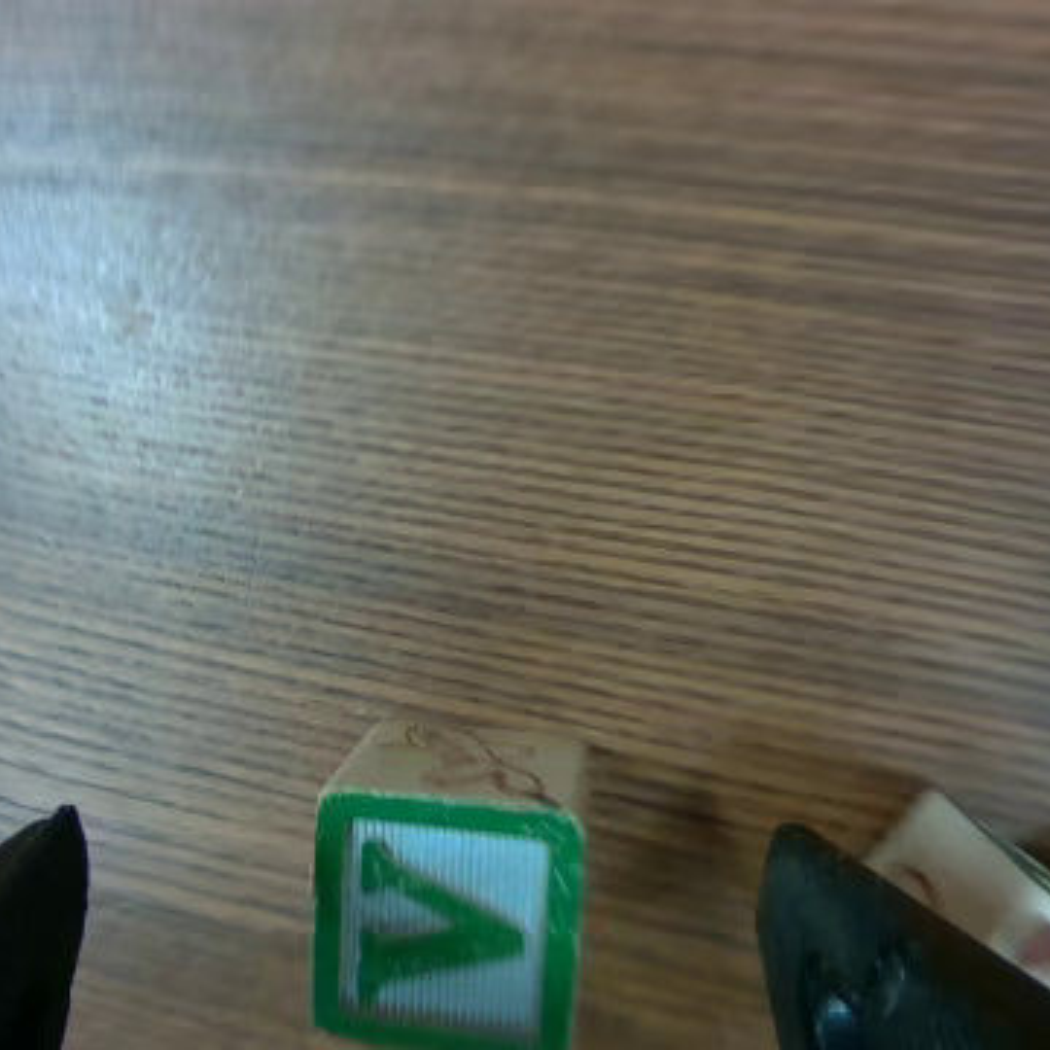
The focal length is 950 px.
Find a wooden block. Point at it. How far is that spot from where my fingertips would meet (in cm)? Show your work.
Where the fingertips would meet: pixel (420, 869), depth ≈ 9.5 cm
Wooden block: pixel (447, 818), depth ≈ 10.2 cm
Forward = object depth − fingertip depth = 10.2 − 9.5 = 0.7 cm
Right of the fingertips ≈ 0.3 cm
Down from the fingertips ≈ -0.3 cm
Straight-line distance = √(forward² + right² + down²) = √(0.7² + 0.3² + (-0.3)²) = 0.8 cm
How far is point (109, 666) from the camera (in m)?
0.14
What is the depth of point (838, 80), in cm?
11.7
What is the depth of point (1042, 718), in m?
0.12
